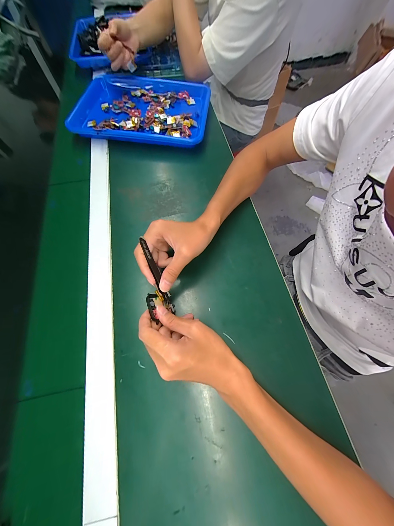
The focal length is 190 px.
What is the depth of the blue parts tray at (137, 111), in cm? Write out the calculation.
Endpoints: (74, 106), (206, 121)
True span ≈ 36.2 cm
Span in pixels = √((206 - 74)² + (121 - 106)²) = 133 px
Depth = focal length × true span / span in pixels = 190 × 36.2 / 133 = 51.7 cm
